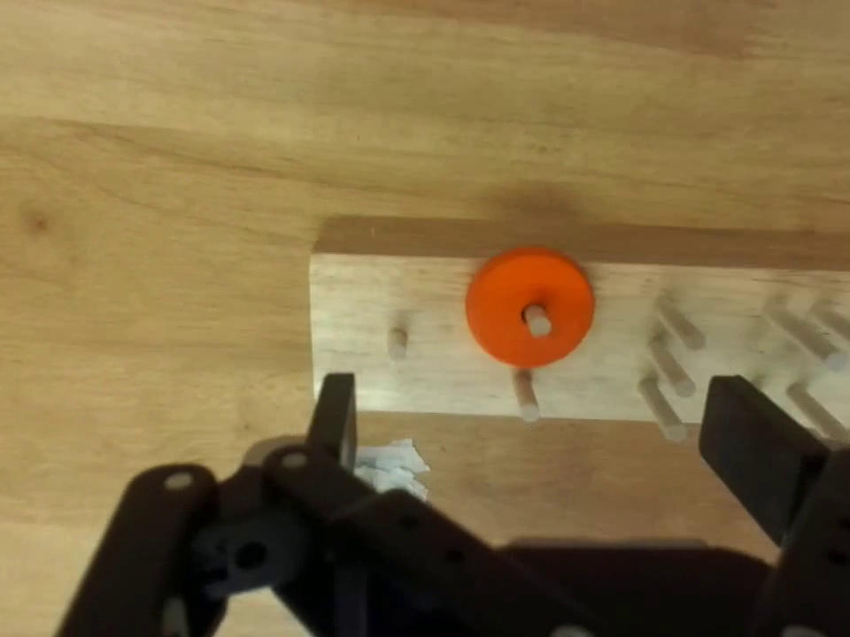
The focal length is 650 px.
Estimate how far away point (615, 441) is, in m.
0.233
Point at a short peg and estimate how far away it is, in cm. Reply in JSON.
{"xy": [397, 344], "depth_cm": 20.1}
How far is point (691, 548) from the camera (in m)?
0.096
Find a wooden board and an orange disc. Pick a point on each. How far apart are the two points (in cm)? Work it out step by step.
Wooden board: at (448, 363), depth ≈ 20.8 cm
Orange disc: at (506, 304), depth ≈ 18.5 cm
Offset in the image plane ≈ 2.4 cm
Depth offset = 20.8 − 18.5 = 2.3 cm
Straight-line distance = √(offset in the image plane² + depth offset²) = √(2.4² + 2.3²) = 3.3 cm
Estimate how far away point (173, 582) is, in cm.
8.7
